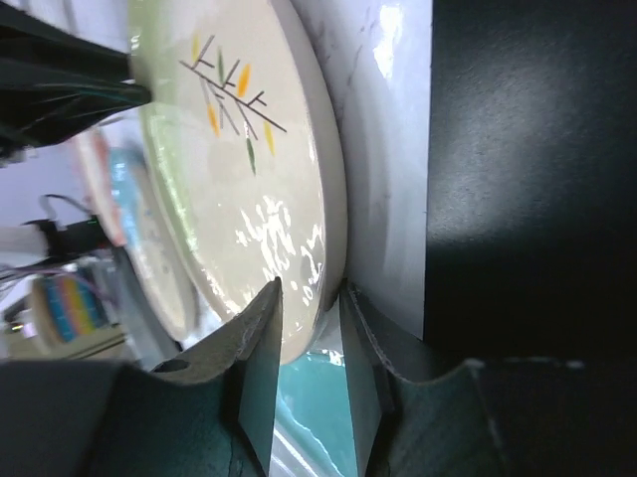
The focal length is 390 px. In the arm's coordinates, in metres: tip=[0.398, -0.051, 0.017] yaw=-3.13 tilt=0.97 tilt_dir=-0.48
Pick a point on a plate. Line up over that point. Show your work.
Plate: at (242, 141)
Where the gripper would land: (321, 289)
Error right in the picture ≈ -0.064 m
Error up in the picture ≈ 0.046 m
Picture right, in the arm's axes = (cos(yaw), sin(yaw)) = (cos(-3.13), sin(-3.13)) = (-1.000, -0.012)
Picture up, in the arm's axes = (-sin(yaw), cos(yaw)) = (0.012, -1.000)
Move = error right × picture right + error up × picture up = -0.064 × (-1.000, -0.012) + 0.046 × (0.012, -1.000) = (0.065, -0.045) m
New position = tip + move = (0.398, -0.051) + (0.065, -0.045) = (0.463, -0.096) m
Distance to move = √(0.065² + (-0.045)²) = 0.079 m
Lined up already (within 0.02 m)? 0.079 ≥ 0.02, so no
